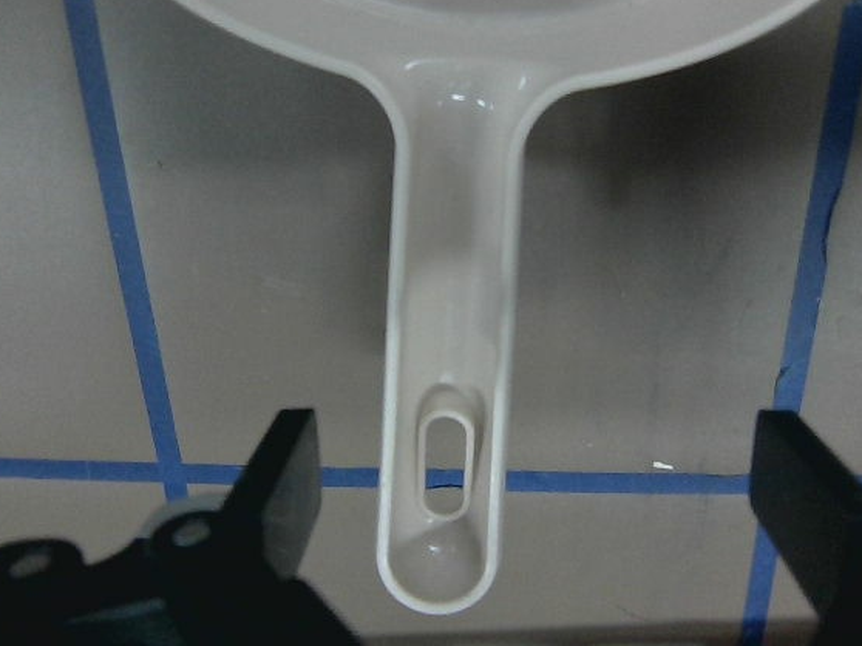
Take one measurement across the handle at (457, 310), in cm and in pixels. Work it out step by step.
Physical size ≈ 16.7 cm
Opposite edges: (450, 611), (463, 63)
Size in pixels = sqrt((463 - 450)^2 + (611 - 63)^2) = 548 px
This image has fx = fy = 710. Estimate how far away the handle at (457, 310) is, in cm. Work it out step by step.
Depth = focal length * physical size / size in pixels = 710 * 16.7 / 548 = 21.6 cm
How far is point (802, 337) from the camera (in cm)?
25.2
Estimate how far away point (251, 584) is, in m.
0.090
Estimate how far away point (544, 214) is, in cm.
24.1
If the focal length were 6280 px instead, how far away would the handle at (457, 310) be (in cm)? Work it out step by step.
Depth = focal length * physical size / size in pixels = 6280 * 16.7 / 548 = 191.4 cm
